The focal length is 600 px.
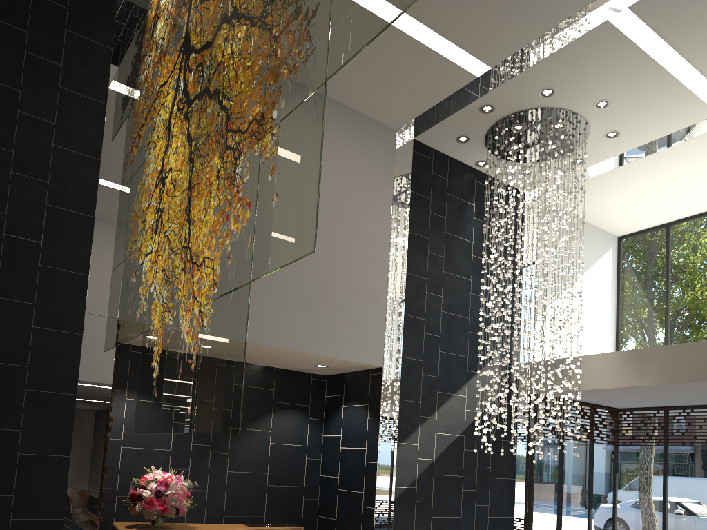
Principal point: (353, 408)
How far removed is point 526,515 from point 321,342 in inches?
171

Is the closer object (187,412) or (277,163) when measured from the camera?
(277,163)

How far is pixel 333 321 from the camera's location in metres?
7.09

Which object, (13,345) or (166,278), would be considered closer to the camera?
(166,278)

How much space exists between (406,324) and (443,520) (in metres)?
2.67

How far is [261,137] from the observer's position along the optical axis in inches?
89.8

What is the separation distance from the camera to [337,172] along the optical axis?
284 inches

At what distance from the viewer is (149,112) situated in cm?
371

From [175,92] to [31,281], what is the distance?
9.00ft

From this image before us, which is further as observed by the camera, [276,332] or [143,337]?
[276,332]

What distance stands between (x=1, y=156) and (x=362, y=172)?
13.0 ft

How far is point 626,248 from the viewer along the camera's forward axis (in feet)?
35.0

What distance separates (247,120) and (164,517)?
15.9 ft

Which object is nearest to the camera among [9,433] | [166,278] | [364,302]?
[166,278]

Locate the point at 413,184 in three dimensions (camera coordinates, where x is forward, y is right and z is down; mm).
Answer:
(7923, 795, -2974)

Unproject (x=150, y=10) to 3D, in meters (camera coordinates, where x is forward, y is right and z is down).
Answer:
(3.96, -1.35, -2.65)

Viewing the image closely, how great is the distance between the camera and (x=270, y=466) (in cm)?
797

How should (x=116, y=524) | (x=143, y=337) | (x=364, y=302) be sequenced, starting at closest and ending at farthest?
(x=143, y=337) → (x=116, y=524) → (x=364, y=302)

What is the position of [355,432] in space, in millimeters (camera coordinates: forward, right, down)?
(7829, 32, 321)

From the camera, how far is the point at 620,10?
5.57m

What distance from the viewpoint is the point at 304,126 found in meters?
2.00

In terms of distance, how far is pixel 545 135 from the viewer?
7.59 m

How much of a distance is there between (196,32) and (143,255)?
1206 millimetres
